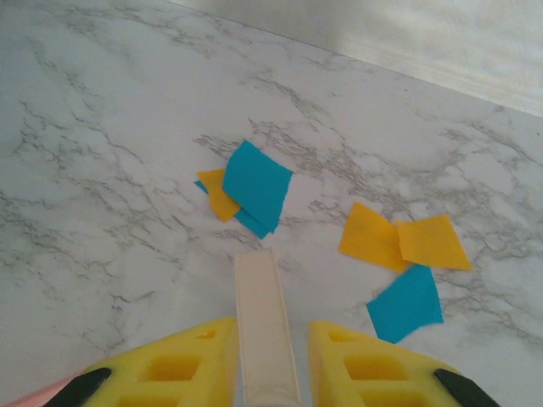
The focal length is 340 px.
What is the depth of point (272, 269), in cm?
10.1
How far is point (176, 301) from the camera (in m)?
0.238
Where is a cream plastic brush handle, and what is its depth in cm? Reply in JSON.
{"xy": [268, 368], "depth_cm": 8.1}
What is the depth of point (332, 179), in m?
0.303
